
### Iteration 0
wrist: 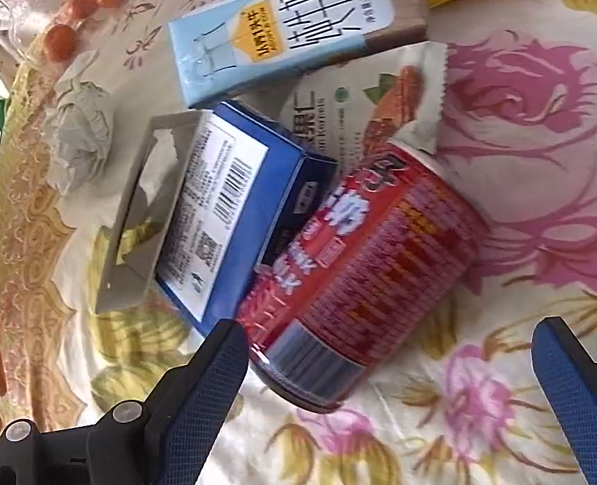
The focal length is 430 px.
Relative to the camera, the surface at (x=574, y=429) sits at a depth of 7.5cm.
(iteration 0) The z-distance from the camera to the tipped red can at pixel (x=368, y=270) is 12.1cm.

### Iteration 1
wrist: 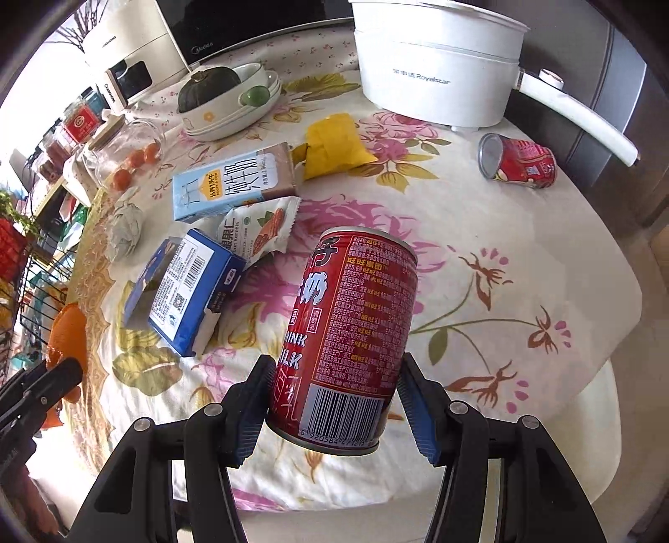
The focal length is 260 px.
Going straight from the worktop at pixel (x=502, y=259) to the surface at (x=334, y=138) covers 20.0cm.
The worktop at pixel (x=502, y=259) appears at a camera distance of 18.0cm.
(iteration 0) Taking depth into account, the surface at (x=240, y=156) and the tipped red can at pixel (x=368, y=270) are 7.2cm apart.
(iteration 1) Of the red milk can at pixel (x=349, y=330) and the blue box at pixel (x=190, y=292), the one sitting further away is the blue box.
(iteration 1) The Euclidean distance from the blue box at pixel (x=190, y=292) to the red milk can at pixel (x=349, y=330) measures 14.4cm.
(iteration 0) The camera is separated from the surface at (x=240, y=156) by 16.2cm.
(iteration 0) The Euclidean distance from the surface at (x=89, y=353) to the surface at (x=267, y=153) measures 18.1cm.
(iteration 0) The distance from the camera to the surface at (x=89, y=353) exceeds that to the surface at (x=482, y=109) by 7.5cm.
